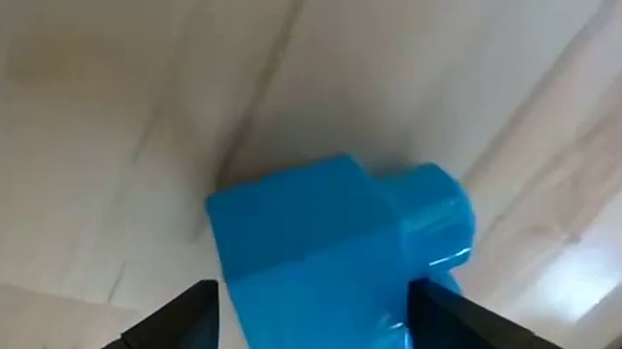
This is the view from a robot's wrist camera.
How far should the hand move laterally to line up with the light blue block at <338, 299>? Close to 4 millimetres to the right.
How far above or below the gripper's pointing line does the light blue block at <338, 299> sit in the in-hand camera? Estimate: 6 millimetres up.
